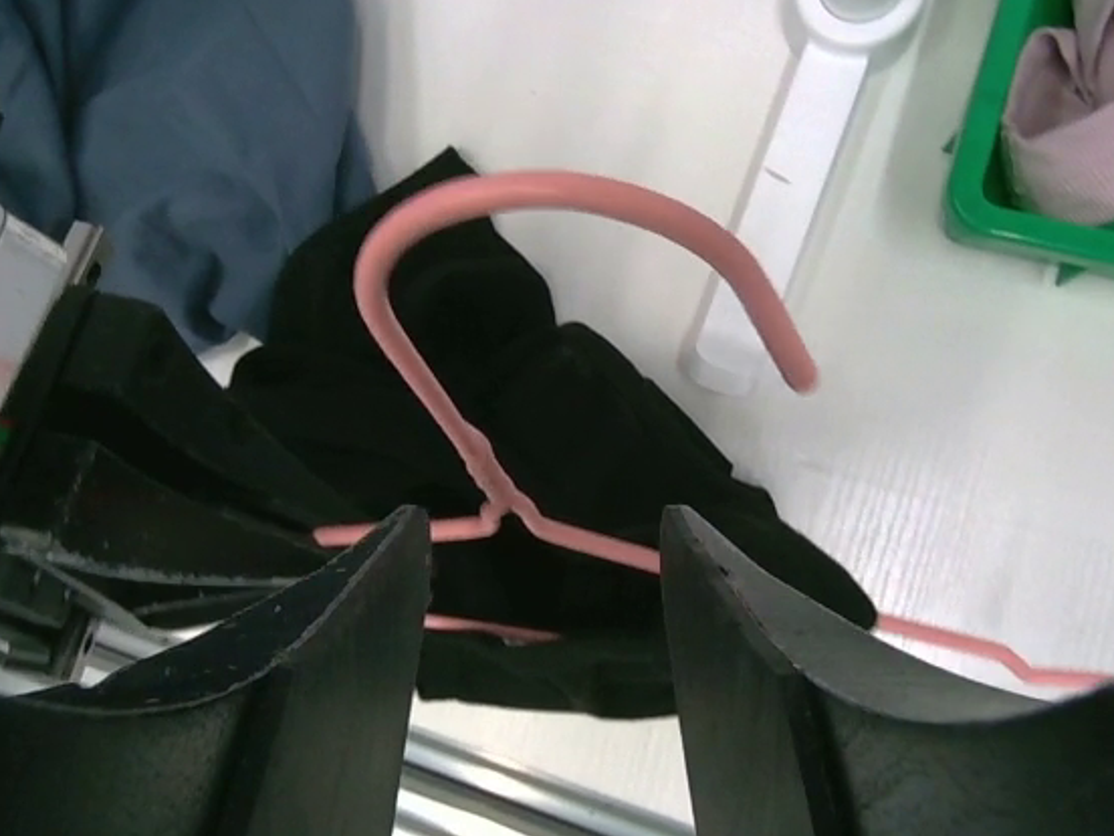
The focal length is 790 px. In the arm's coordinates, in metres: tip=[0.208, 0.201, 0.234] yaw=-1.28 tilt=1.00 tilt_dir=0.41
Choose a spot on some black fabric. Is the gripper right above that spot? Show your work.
Black fabric: at (606, 453)
Spot straight below the gripper: (623, 513)
Gap right in the picture ≈ -0.006 m
Gap up in the picture ≈ 0.024 m
Picture right, in the arm's axes = (cos(yaw), sin(yaw)) = (cos(-1.28), sin(-1.28)) = (0.287, -0.958)
Picture up, in the arm's axes = (-sin(yaw), cos(yaw)) = (0.958, 0.287)
Move = gap right × picture right + gap up × picture up = -0.006 × (0.287, -0.958) + 0.024 × (0.958, 0.287) = (0.021, 0.013) m
New position = tip + move = (0.208, 0.201) + (0.021, 0.013) = (0.229, 0.214) m
Length of the move = √(0.021² + 0.013²) = 0.025 m
Lined up (within 0.02 m)? 0.025 ≥ 0.02, so no
